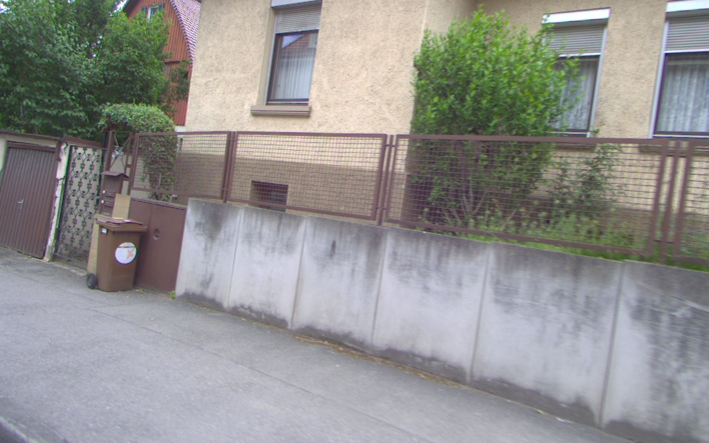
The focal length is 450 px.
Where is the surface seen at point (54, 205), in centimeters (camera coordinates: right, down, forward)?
(-515, -26, 798)

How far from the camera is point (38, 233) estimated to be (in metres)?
8.19

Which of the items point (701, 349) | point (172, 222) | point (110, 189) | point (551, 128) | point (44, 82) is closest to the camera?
point (701, 349)

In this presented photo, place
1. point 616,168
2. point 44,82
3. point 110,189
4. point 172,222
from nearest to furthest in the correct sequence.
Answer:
point 616,168 → point 172,222 → point 110,189 → point 44,82

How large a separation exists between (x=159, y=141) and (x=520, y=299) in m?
5.88

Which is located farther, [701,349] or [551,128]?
[551,128]

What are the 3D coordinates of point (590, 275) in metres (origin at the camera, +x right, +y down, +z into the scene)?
(1.79, 0.39, 3.28)

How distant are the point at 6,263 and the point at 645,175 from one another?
9451 mm

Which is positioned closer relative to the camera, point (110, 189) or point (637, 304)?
point (637, 304)

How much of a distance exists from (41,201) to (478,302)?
8.07 metres

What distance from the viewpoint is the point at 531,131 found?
4.58m

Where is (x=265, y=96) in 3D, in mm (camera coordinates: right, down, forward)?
(-1428, -1926, 7287)

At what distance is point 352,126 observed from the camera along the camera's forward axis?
6.14 meters

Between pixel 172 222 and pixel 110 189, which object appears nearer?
pixel 172 222

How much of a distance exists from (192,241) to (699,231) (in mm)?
5286

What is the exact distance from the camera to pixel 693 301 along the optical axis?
291 centimetres

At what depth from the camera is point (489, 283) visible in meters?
3.68

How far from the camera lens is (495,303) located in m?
3.64

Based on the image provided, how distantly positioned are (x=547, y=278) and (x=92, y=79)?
11.1 meters

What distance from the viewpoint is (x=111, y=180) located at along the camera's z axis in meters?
7.06

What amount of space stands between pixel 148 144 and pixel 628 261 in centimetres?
666

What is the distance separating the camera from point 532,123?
14.6 feet

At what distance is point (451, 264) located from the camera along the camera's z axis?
152 inches
